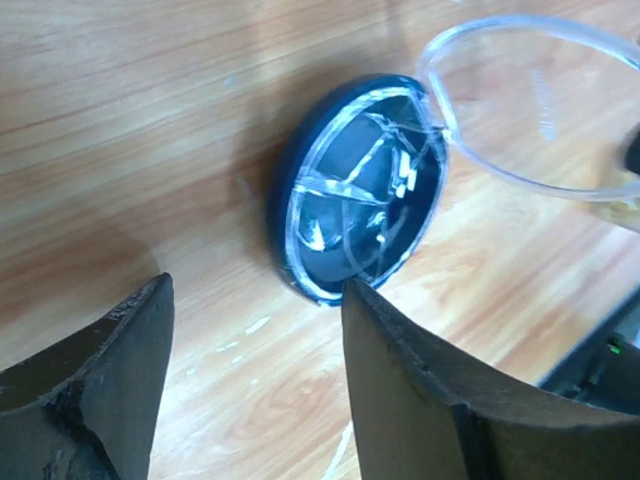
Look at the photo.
Could you estimate how far the spot at pixel column 228, row 129 is from the camera?
Options: 43.3 cm | 75.3 cm | 14.3 cm | 24.9 cm
14.3 cm
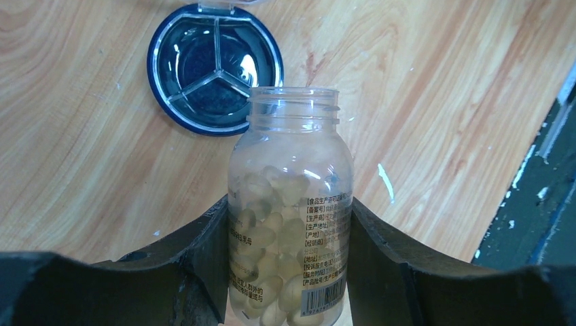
Could you estimate how far the spot at pixel column 386, row 307 is from the camera?
Options: 4.9 cm | 7.9 cm
7.9 cm
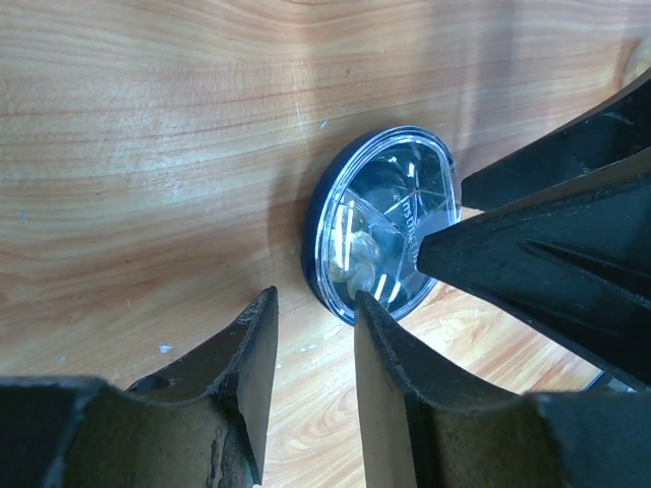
Could you estimate how far the round dish located at column 385, row 229 is from the camera?
Options: 16.4 cm | 9.8 cm | 27.6 cm
16.4 cm
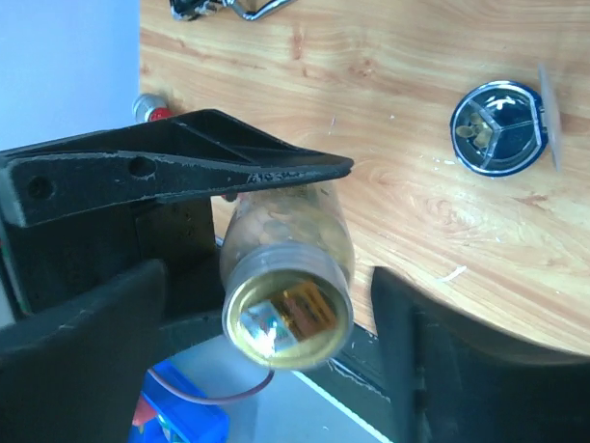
Could you estimate how far the spot at pixel column 283, row 14 is from the camera?
Options: 23.8 cm | 45.3 cm
45.3 cm
